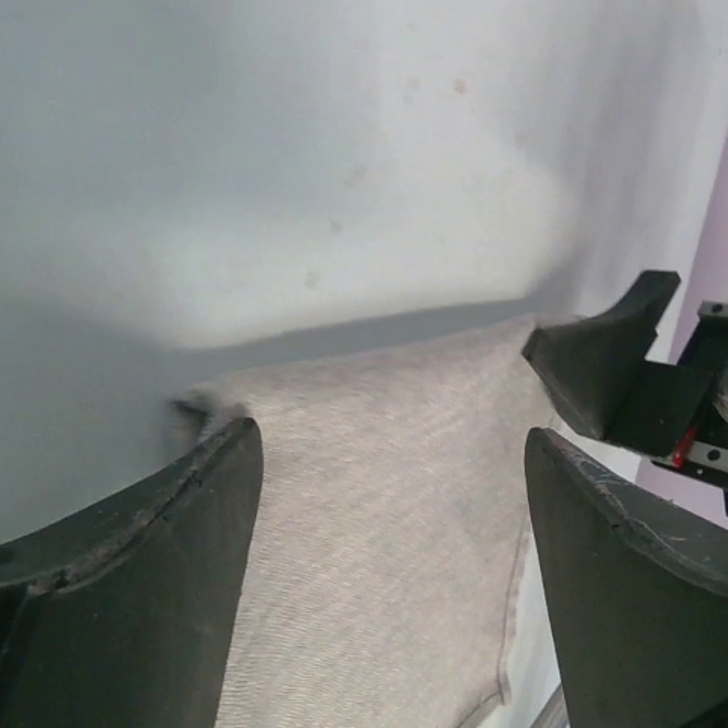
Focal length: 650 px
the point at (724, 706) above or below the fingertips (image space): below
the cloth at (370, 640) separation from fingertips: 12.4 cm
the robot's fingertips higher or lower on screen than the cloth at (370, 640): higher
